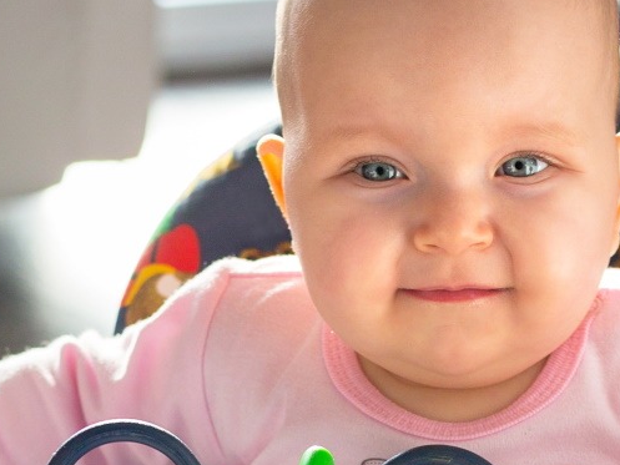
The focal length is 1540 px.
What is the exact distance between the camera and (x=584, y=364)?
0.79 metres

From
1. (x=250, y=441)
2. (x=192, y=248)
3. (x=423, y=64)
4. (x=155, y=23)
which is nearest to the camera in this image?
(x=423, y=64)

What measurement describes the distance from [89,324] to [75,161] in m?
0.25

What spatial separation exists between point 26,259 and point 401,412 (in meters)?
1.66

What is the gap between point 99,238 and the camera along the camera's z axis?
2496mm

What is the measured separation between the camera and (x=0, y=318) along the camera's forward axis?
84.2 inches

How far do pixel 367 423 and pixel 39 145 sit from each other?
1476mm

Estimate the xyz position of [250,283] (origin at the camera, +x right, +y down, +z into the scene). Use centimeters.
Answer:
(-3, 3, 87)

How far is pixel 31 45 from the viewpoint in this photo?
212 centimetres

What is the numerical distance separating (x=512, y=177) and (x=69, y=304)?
61.5 inches

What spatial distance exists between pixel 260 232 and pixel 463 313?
1.09 ft

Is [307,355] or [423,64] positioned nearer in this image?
[423,64]

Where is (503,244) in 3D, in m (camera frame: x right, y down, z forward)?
(0.09, 0.01, 0.70)

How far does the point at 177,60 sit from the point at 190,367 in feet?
9.38

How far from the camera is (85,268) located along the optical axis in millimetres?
2354

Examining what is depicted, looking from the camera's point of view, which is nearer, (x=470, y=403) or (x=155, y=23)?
(x=470, y=403)

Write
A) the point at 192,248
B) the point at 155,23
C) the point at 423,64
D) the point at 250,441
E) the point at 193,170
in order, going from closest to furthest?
the point at 423,64 → the point at 250,441 → the point at 192,248 → the point at 155,23 → the point at 193,170

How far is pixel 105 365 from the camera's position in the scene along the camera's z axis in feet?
2.75

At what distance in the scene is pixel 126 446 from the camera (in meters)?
0.80

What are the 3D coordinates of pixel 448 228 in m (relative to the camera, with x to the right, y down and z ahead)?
(0.06, 0.00, 0.67)

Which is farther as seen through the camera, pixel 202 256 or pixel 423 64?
pixel 202 256

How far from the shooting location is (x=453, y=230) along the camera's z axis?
0.67 meters

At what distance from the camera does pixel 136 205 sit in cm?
267
